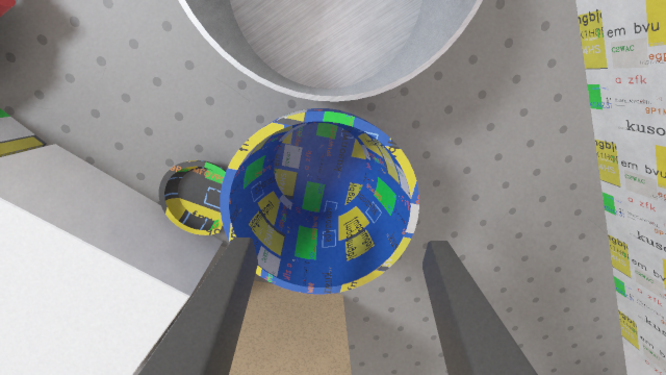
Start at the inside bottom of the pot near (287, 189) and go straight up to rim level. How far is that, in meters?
0.082 m.
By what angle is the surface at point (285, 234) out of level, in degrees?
81°.
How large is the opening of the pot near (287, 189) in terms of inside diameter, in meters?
0.098 m.
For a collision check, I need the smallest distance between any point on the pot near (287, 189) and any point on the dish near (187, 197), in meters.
0.020 m.
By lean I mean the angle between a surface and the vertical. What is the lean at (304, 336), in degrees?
0°.
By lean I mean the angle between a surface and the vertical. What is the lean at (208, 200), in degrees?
90°.
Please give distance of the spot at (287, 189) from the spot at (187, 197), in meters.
0.083 m.
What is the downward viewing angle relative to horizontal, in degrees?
70°.
